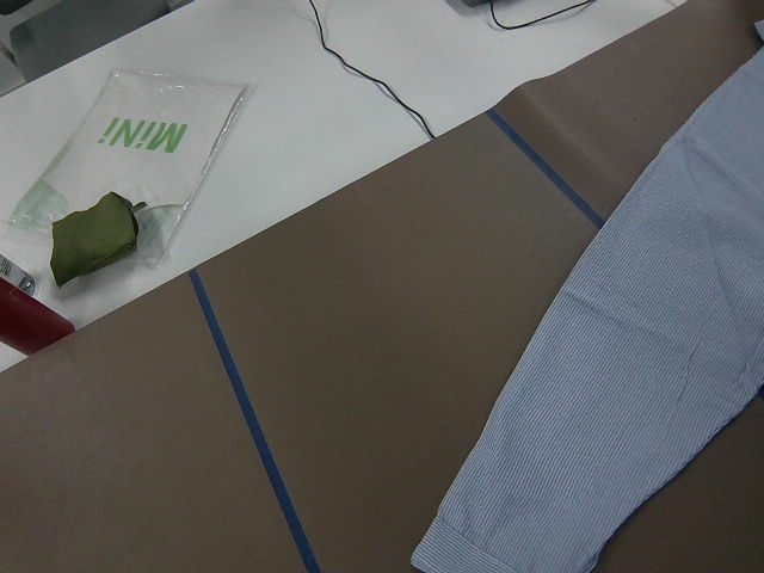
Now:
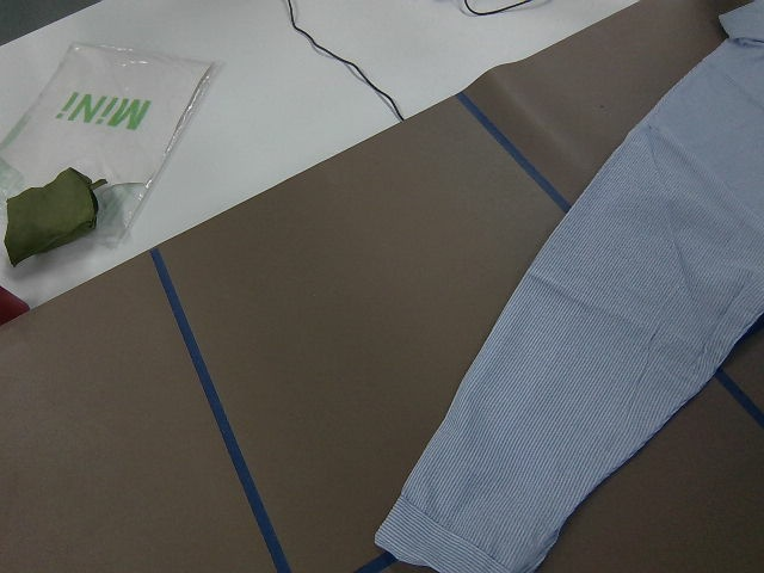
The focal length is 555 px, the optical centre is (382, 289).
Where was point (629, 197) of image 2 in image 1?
[665, 211]
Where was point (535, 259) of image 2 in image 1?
[569, 276]
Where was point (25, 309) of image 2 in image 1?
[71, 330]
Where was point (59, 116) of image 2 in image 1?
[100, 141]
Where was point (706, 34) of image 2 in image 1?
[741, 42]
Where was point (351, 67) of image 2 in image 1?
[381, 86]
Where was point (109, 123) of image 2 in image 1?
[147, 147]
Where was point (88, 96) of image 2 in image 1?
[128, 121]
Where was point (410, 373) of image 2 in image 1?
[444, 392]
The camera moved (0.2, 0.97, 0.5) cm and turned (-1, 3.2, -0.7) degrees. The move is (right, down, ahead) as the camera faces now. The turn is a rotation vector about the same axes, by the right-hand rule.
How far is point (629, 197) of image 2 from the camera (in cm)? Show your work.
In image 1: (665, 211)
Lens distortion: small
With the camera's turn undone = (665, 211) rotated by (1, -3.2, 0.7) degrees = (629, 206)
Disparity in y = 206 − 197 = 9 px, too small to triangulate
Estimated depth ≈ 57.0 cm
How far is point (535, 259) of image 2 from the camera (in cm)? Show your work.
In image 1: (569, 276)
Lens distortion: small
With the camera's turn undone = (569, 276) rotated by (1, -3.2, 0.7) degrees = (535, 269)
Disparity in y = 269 − 259 = 10 px
Pixels from centre = 269 − 289 = -20 px
Depth = (focal length × move down − pixels from centre × move ahead) ÷ disparity = (555 × 0.97 − (-20) × 0.5) ÷ 10 = (538.35 − (-10)) ÷ 10 = 548.35 ÷ 10 = 54.8 cm
